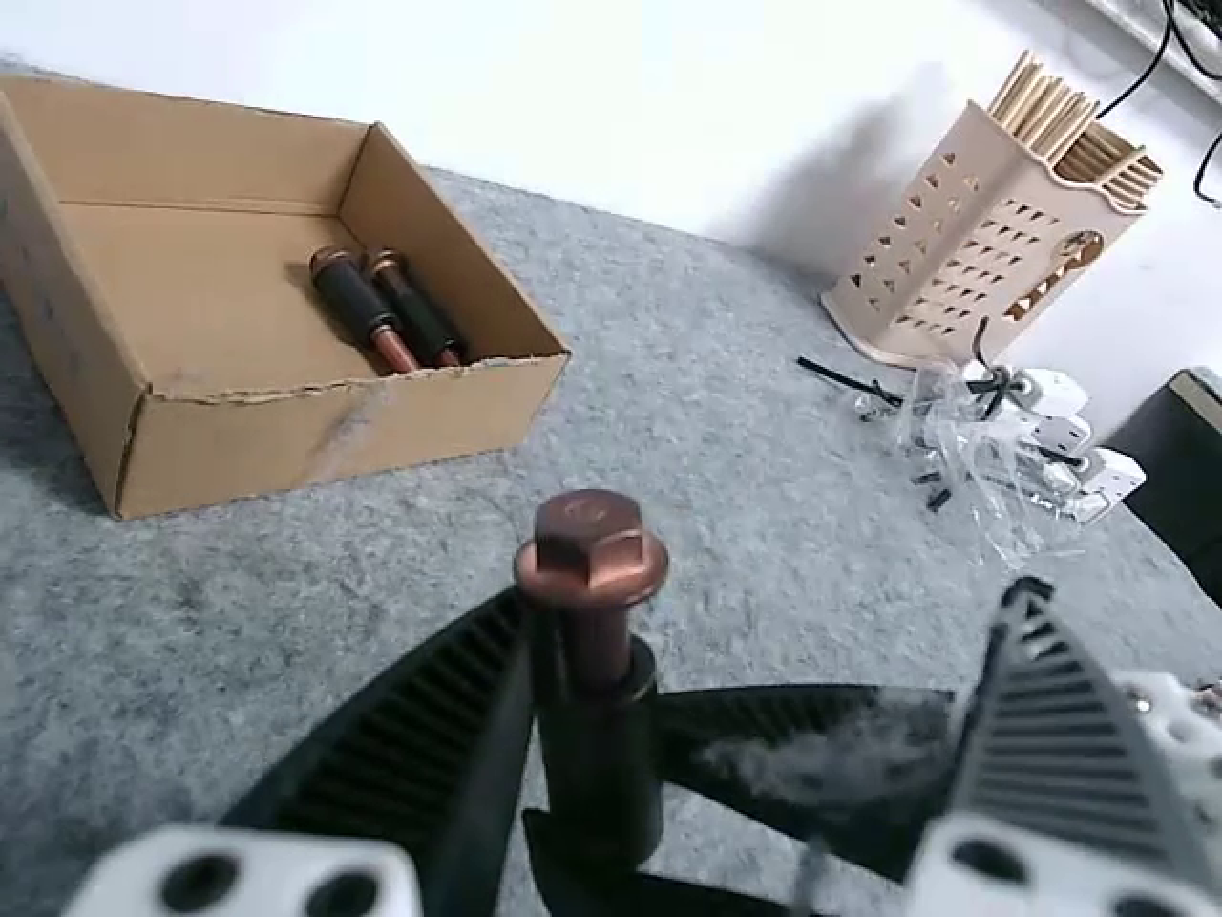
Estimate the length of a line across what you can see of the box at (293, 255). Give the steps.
Actual size ≈ 15.5 cm
Endpoints: (18, 308), (462, 223)
Apparent size = √((462 - 18)² + (308 - 223)²) = 452 px
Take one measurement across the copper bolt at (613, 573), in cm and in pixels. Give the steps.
Actual size ≈ 1.6 cm
Endpoints: (553, 609), (662, 545)
Apparent size = √((662 - 553)² + (609 - 545)²) = 126 px
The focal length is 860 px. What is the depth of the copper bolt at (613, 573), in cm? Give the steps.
Depth = focal length × actual size / apparent size = 860 × 1.6 / 126 = 10.9 cm
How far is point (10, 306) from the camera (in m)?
0.276
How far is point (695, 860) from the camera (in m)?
0.250
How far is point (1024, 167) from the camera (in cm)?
51.4
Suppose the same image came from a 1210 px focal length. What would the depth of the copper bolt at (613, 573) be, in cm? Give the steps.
Depth = focal length × actual size / apparent size = 1210 × 1.6 / 126 = 15.4 cm
